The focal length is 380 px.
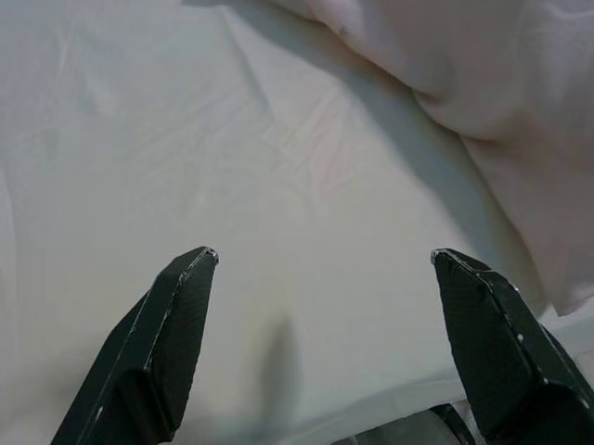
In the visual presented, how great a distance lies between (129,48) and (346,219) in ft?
0.884

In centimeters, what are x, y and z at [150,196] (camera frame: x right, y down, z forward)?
(-10.2, -1.7, 25.7)

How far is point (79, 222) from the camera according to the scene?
25.2cm

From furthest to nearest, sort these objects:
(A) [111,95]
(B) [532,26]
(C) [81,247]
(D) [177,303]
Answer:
(A) [111,95] → (C) [81,247] → (B) [532,26] → (D) [177,303]

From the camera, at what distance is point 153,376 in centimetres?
6.8

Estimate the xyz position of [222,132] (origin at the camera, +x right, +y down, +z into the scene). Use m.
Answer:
(-0.058, -0.065, 0.280)

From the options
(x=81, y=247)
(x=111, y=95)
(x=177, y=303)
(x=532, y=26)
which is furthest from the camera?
(x=111, y=95)

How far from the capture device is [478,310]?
84 millimetres

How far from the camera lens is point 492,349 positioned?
78mm

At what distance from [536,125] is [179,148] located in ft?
0.737

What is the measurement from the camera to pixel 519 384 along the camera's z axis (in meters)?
0.069

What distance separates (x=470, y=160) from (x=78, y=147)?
28.8cm

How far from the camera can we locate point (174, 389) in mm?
77

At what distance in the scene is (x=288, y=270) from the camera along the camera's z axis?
0.220 metres

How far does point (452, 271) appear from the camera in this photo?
0.099 m

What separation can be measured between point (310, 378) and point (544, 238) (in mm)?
141

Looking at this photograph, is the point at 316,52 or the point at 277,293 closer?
the point at 277,293

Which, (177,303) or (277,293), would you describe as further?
(277,293)

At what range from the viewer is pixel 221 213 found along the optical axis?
0.800 feet

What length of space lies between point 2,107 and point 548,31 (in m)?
0.401

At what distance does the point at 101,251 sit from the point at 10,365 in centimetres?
7.7

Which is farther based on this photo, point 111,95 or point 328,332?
point 111,95

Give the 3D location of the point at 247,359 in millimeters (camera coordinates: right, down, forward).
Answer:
(-28, 74, 200)
